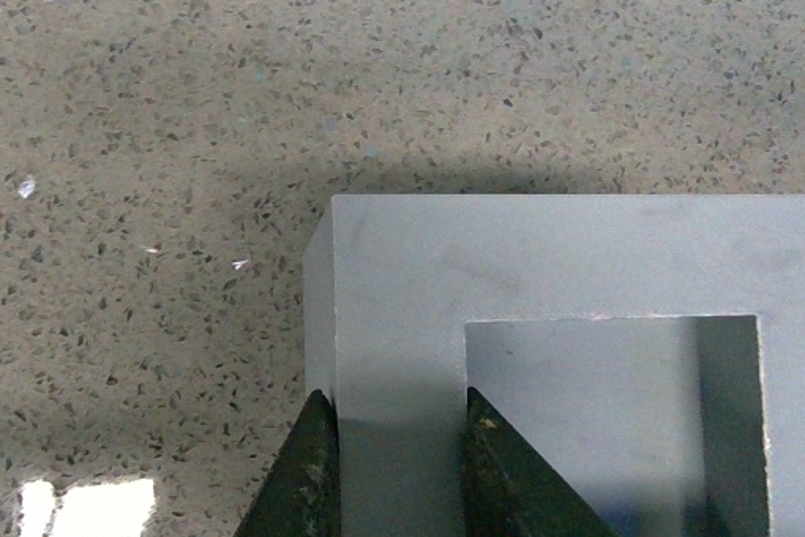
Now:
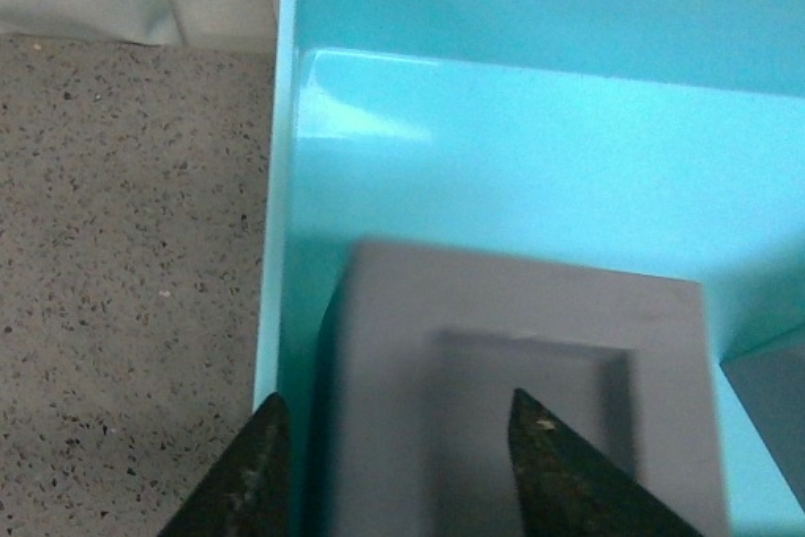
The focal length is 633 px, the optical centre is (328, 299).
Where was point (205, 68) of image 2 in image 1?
out of view
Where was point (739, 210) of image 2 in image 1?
out of view
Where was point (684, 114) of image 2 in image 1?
out of view
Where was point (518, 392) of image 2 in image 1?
on the gripper
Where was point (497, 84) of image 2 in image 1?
out of view
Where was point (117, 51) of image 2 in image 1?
out of view
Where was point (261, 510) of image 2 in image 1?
on the gripper
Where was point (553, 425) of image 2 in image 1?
on the gripper
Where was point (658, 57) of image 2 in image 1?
out of view
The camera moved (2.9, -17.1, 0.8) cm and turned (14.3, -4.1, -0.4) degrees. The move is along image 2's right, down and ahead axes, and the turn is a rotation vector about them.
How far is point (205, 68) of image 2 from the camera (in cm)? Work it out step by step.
Same point in image 1: out of view, so can't triangulate
Depth ≈ 26.0 cm
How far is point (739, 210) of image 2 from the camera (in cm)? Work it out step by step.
Same point in image 1: out of view, so can't triangulate
Depth ≈ 26.6 cm
